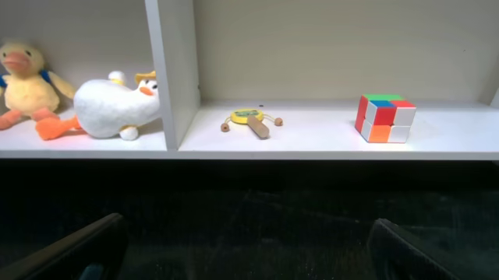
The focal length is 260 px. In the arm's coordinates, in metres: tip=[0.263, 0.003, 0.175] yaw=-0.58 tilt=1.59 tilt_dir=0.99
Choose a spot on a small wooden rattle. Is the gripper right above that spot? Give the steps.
Small wooden rattle: at (248, 117)
Where the gripper would land: below the image
Offset right in the image ~ -0.007 m
Offset up in the image ~ 0.290 m
Image right, in the arm's axes = (cos(yaw), sin(yaw)) = (cos(-0.58), sin(-0.58)) = (0.836, -0.548)
Image up, in the arm's axes = (-sin(yaw), cos(yaw)) = (0.548, 0.836)
Move = offset right * image right + offset up * image up = -0.007 * (0.836, -0.548) + 0.290 * (0.548, 0.836) = (0.153, 0.246) m
Goal = tip + move = (0.263, 0.003) + (0.153, 0.246) = (0.416, 0.249) m
Distance to move = sqrt(0.153**2 + 0.246**2) = 0.290 m
Lined up (within 0.02 m)? 0.290 >= 0.02, so no
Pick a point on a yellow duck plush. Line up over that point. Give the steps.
Yellow duck plush: at (32, 98)
Where the gripper would land: below the image
Offset right in the image ~ -0.334 m
Offset up in the image ~ 0.293 m
Image right, in the arm's axes = (cos(yaw), sin(yaw)) = (cos(-0.58), sin(-0.58)) = (0.836, -0.548)
Image up, in the arm's axes = (-sin(yaw), cos(yaw)) = (0.548, 0.836)
Move = offset right * image right + offset up * image up = -0.334 * (0.836, -0.548) + 0.293 * (0.548, 0.836) = (-0.119, 0.428) m
Goal = tip + move = (0.263, 0.003) + (-0.119, 0.428) = (0.144, 0.431) m
Distance to move = sqrt((-0.119)**2 + 0.428**2) = 0.444 m
Lined up to begin with (within 0.02 m)? 0.444 >= 0.02, so no
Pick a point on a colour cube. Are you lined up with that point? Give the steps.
Colour cube: at (385, 113)
Where the gripper would land: below the image
Offset right in the image ~ 0.166 m
Offset up in the image ~ 0.227 m
Image right, in the arm's axes = (cos(yaw), sin(yaw)) = (cos(-0.58), sin(-0.58)) = (0.836, -0.548)
Image up, in the arm's axes = (-sin(yaw), cos(yaw)) = (0.548, 0.836)
Move = offset right * image right + offset up * image up = 0.166 * (0.836, -0.548) + 0.227 * (0.548, 0.836) = (0.263, 0.099) m
Goal = tip + move = (0.263, 0.003) + (0.263, 0.099) = (0.526, 0.102) m
Distance to move = sqrt(0.263**2 + 0.099**2) = 0.281 m
Lined up (within 0.02 m)? 0.281 >= 0.02, so no
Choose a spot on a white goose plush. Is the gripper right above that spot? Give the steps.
White goose plush: at (115, 109)
Where the gripper would land: below the image
Offset right in the image ~ -0.172 m
Offset up in the image ~ 0.224 m
Image right, in the arm's axes = (cos(yaw), sin(yaw)) = (cos(-0.58), sin(-0.58)) = (0.836, -0.548)
Image up, in the arm's axes = (-sin(yaw), cos(yaw)) = (0.548, 0.836)
Move = offset right * image right + offset up * image up = -0.172 * (0.836, -0.548) + 0.224 * (0.548, 0.836) = (-0.021, 0.282) m
Goal = tip + move = (0.263, 0.003) + (-0.021, 0.282) = (0.242, 0.285) m
Distance to move = sqrt((-0.021)**2 + 0.282**2) = 0.283 m
Lined up (within 0.02 m)? 0.283 >= 0.02, so no
